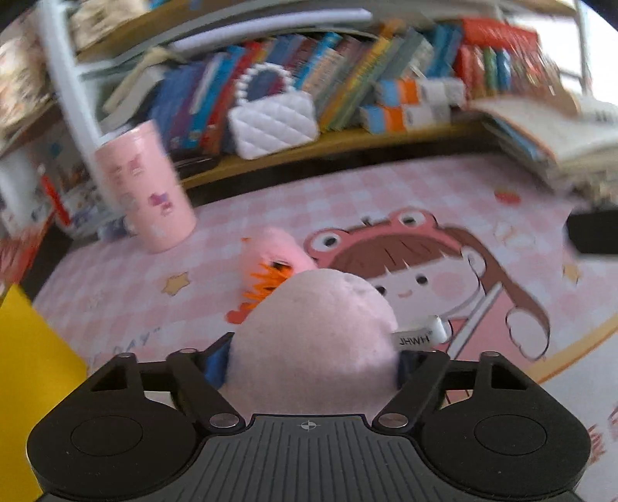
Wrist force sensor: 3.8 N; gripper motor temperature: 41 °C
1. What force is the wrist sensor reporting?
The wrist sensor is reporting a force of 3.8 N.
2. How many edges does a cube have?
A cube has 12 edges.
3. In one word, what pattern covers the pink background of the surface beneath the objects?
Checked
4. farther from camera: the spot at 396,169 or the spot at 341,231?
The spot at 396,169
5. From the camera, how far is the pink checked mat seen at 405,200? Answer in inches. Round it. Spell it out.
Thirteen inches
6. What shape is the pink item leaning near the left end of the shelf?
Roughly a cylinder.
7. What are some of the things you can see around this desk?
Books, a shelf, a small white quilted bag, a pink cylinder and a cartoon-printed mat.
